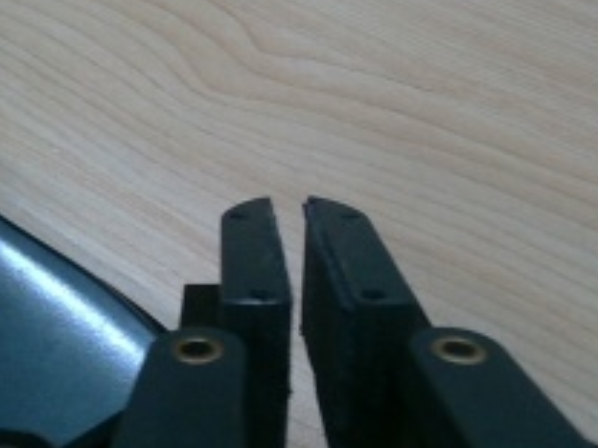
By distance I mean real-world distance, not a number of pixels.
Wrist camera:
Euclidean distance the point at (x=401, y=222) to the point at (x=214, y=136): 63 mm.
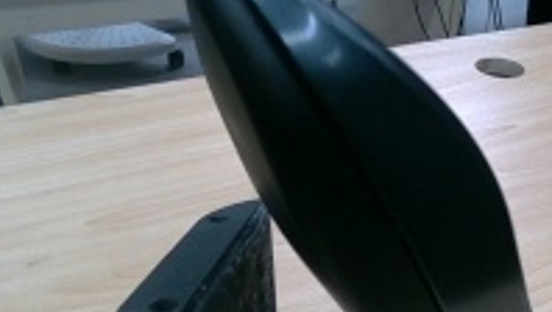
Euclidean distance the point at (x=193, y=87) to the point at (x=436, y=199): 493 mm.
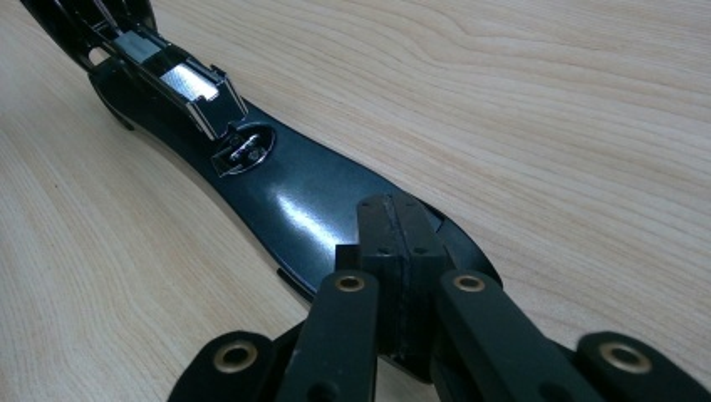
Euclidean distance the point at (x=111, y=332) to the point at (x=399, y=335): 117 mm.
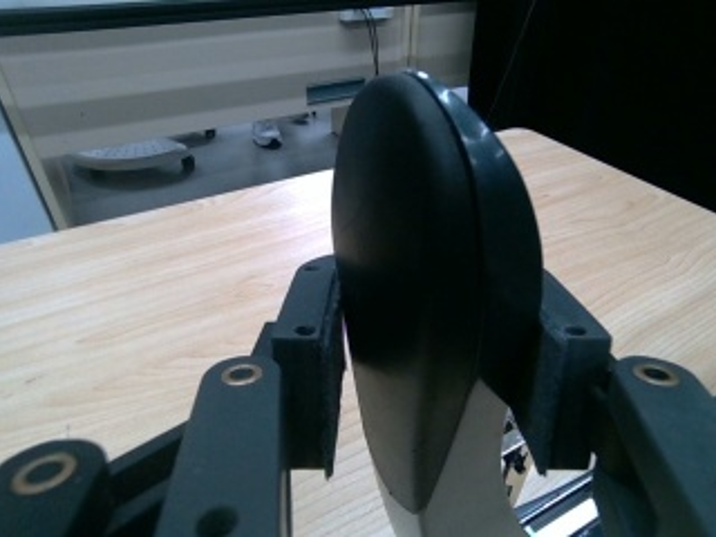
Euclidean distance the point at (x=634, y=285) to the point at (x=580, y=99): 1202 mm.
